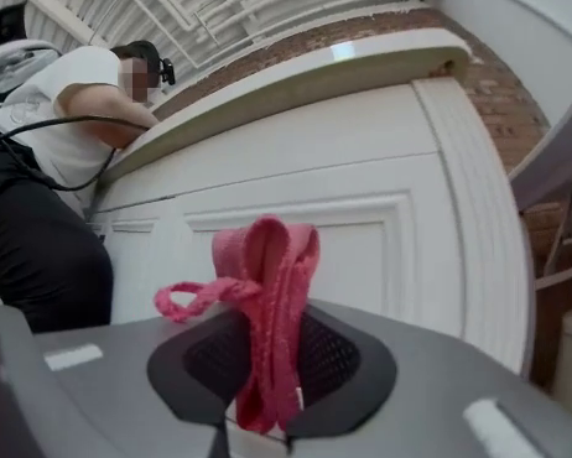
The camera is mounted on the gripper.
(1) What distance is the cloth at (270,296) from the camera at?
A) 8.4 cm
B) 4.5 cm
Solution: A)
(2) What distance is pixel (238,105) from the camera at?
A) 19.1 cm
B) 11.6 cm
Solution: A)
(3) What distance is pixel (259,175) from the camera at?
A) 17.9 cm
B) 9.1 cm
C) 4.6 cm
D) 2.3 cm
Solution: A)
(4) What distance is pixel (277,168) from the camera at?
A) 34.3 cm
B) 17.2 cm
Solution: B)
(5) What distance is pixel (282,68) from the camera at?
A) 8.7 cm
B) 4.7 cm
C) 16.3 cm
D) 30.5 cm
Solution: C)
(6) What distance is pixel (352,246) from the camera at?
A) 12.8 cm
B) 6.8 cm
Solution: A)
